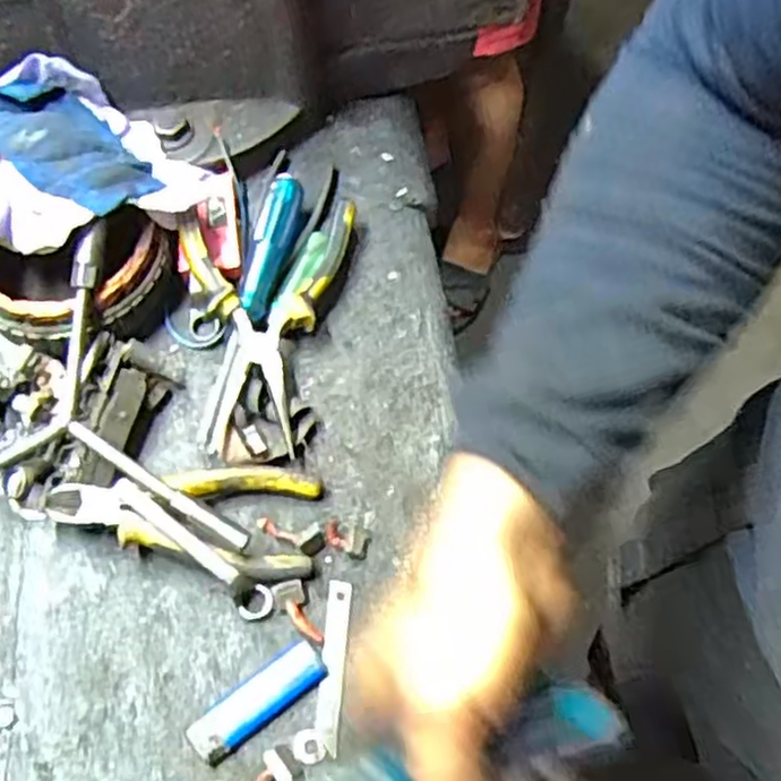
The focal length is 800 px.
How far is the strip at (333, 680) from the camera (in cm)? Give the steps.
Edges: (341, 580), (325, 749)
Physical span ≈ 9.6 cm
Span in the image = √((341 − 325)² + (749 − 580)²) = 170 px
Depth = focal length × physical span / span in the image = 800 × 9.6 / 170 = 45.2 cm
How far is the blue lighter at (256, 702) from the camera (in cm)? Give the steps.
Edges: (195, 750), (319, 653)
Physical span ≈ 8.7 cm
Span in the image = √((319 − 195)² + (750 − 653)²) = 157 px
Depth = focal length × physical span / span in the image = 800 × 8.7 / 157 = 44.3 cm
